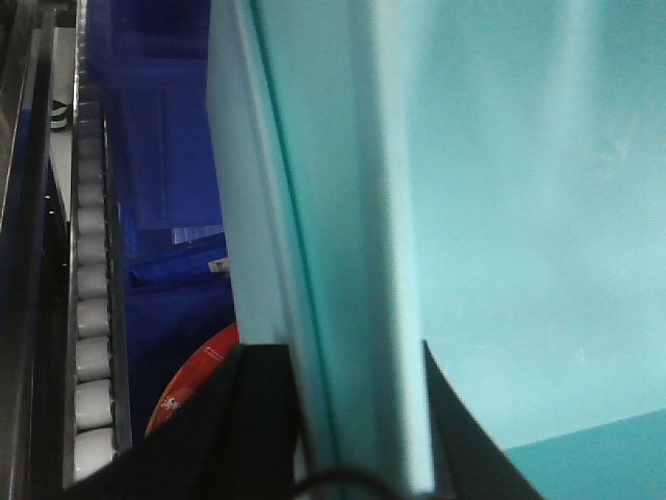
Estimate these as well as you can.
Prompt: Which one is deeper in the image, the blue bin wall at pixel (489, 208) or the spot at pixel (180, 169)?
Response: spot at pixel (180, 169)

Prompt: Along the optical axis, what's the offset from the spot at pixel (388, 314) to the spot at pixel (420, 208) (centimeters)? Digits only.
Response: 12.7

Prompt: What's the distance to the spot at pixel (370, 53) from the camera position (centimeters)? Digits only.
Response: 7.9

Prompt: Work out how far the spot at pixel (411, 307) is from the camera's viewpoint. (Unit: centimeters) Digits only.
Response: 7.8

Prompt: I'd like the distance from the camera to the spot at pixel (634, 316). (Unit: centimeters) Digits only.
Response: 23.5

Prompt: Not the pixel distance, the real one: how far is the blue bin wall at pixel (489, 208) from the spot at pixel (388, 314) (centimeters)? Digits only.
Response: 14.5

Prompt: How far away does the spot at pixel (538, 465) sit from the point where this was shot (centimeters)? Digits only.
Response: 22.3

